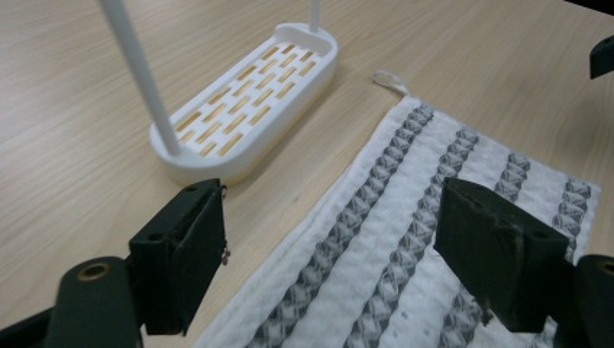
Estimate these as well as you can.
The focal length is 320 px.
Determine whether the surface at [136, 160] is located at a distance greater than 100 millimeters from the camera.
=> Yes
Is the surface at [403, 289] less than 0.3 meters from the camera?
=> Yes
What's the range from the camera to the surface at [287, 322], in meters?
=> 0.152 meters
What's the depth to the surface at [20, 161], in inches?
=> 7.8 inches
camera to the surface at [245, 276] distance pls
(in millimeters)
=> 164 millimeters
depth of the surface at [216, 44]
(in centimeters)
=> 28.5 centimeters
